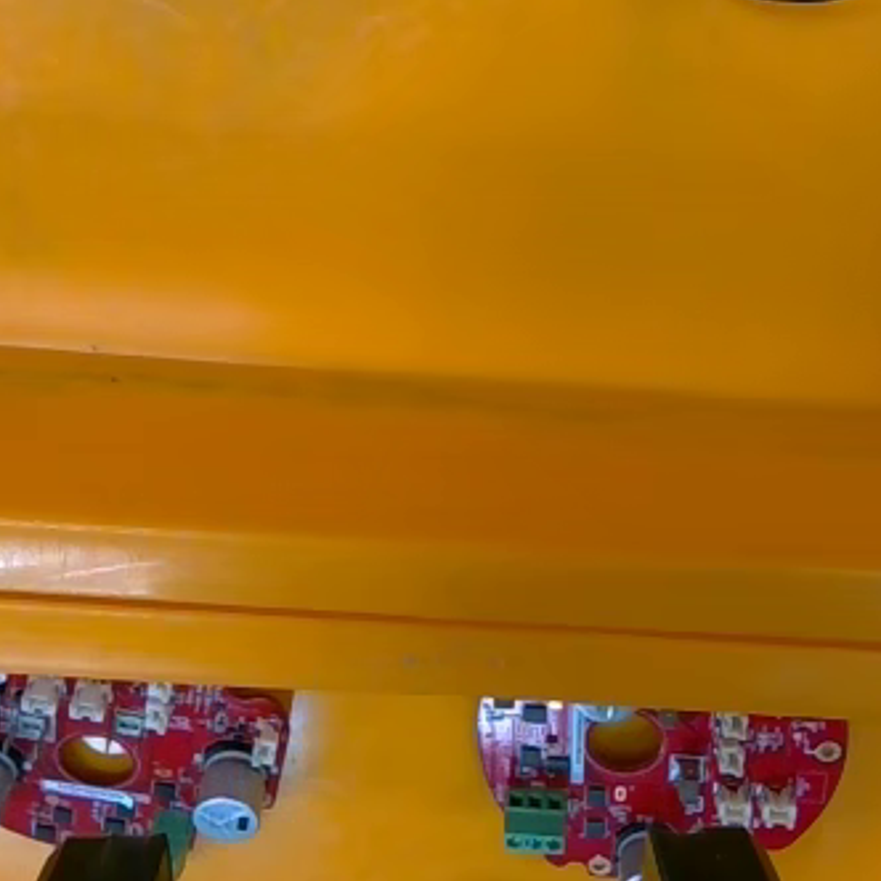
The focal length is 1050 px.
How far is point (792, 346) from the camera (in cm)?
23.4
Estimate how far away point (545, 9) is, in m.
0.207
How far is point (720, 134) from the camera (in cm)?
21.7
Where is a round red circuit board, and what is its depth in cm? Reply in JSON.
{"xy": [558, 784], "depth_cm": 27.0}
